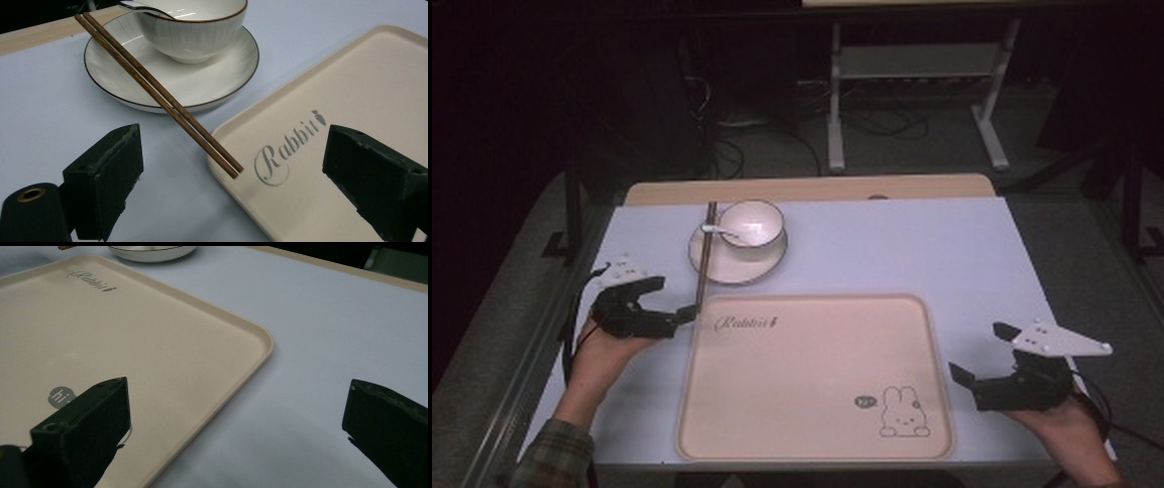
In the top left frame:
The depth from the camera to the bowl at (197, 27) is 186 millimetres.
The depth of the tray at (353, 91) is 253 millimetres.
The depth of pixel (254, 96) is 239 millimetres.
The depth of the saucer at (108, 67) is 231 millimetres.
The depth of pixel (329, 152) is 92 millimetres.
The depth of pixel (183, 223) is 156 millimetres.
